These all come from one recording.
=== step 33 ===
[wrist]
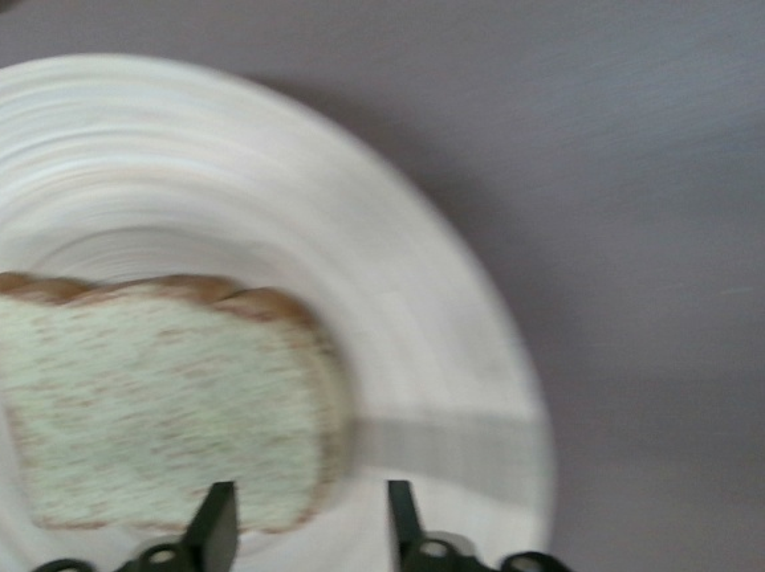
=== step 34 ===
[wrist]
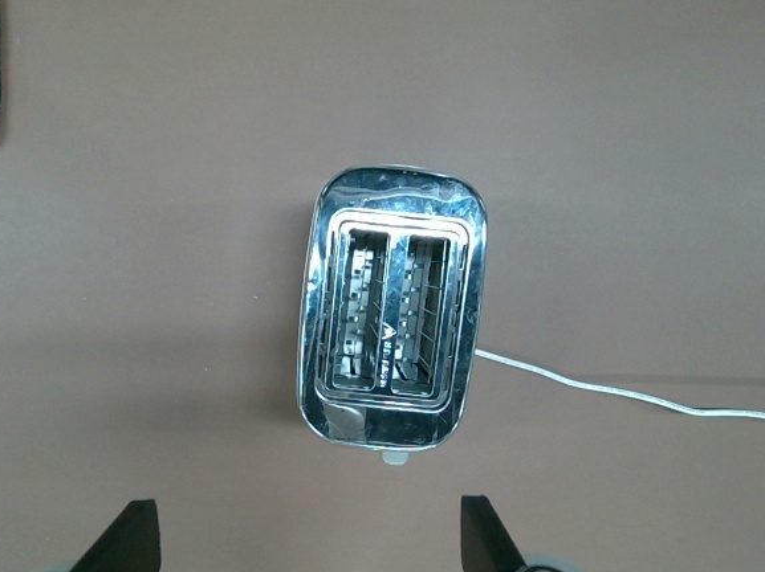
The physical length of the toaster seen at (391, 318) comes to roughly 248 millimetres.
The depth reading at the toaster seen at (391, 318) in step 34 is 453 millimetres.
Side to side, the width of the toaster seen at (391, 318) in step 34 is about 156 millimetres.
